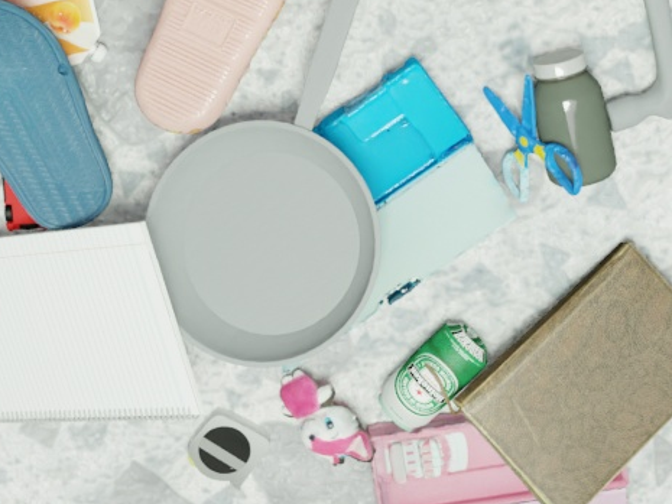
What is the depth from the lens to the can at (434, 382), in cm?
117.9
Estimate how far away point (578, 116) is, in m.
1.081
